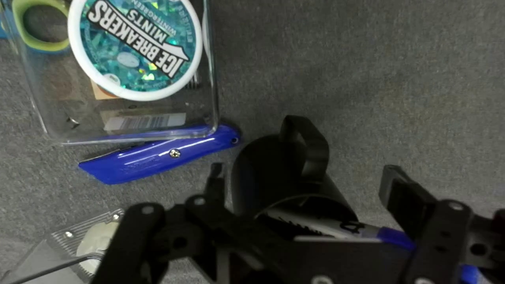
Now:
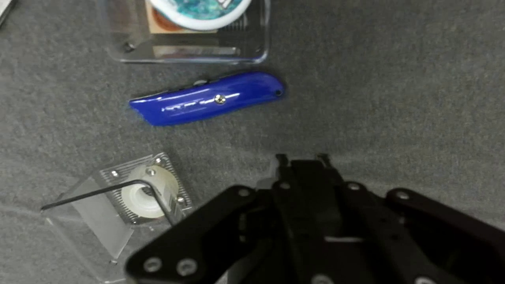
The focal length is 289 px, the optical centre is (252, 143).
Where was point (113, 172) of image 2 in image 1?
[67, 233]
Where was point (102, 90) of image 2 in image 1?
[47, 153]
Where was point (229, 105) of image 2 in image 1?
[185, 157]
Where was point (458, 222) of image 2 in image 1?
on the gripper
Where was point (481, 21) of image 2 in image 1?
[416, 64]
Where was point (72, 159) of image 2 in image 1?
[19, 224]
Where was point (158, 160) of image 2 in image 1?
[115, 216]
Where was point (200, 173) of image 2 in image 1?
hidden
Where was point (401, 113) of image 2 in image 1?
[354, 149]
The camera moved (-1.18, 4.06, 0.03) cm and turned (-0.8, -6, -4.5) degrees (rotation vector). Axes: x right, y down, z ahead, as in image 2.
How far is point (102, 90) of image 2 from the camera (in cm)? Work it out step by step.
Match in image 1: (47, 153)
Lens distortion: small
With the camera's turn undone = (47, 153) rotated by (0.8, 6, 4.5) degrees = (89, 135)
Parallax in y = 135 - 90 = 45 px
Pixels from centre = 135 - 143 = -8 px
Depth = (focal length * move down - pixels from centre * move ahead) / parallax = (289 * 4.06 - (-8) * 0.03) / 45 = (1173.34 - (-0.24)) / 45 = 1173.58 / 45 = 26.1 cm
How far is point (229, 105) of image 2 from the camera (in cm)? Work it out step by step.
Match in image 1: (185, 157)
Lens distortion: small
With the camera's turn undone = (185, 157) rotated by (0.8, 6, 4.5) degrees = (216, 149)
Parallax in y = 149 - 105 = 44 px
Pixels from centre = 149 - 143 = 6 px
Depth = (focal length * move down - pixels from centre * move ahead) / parallax = (289 * 4.06 - 6 * 0.03) / 44 = (1173.34 - 0.18) / 44 = 1173.16 / 44 = 26.7 cm
